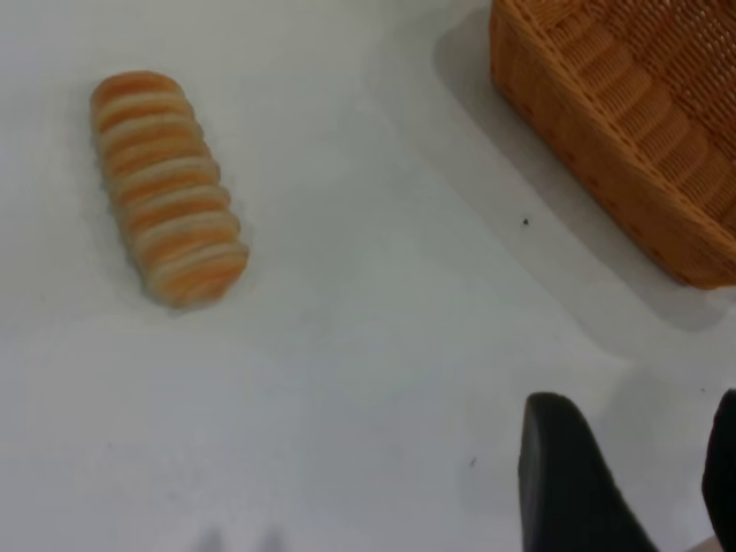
Query: Set the gripper width for the bread at (170, 188): how wide is it?
Result: Roughly 65mm.
Query: From end to end, how long is the bread at (170, 188)?
Result: Estimated 147mm.
Query: Tell me the distance from the viewpoint to the bread at (170, 188).
Result: The camera is 399mm from the bread at (170, 188).
